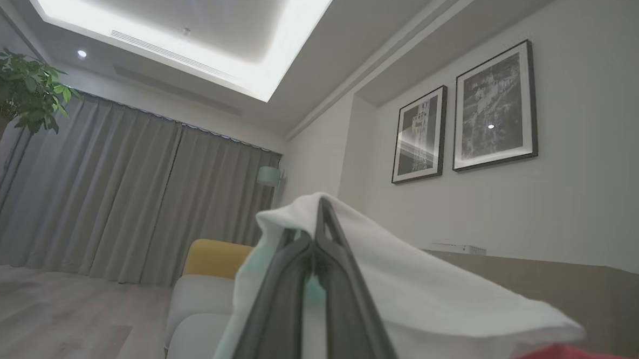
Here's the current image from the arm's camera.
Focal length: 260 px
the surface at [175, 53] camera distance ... 273.8 cm
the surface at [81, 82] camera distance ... 292.3 cm
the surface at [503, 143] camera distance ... 126.9 cm
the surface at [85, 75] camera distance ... 295.3 cm
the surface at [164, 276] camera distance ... 302.8 cm
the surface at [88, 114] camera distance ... 293.5 cm
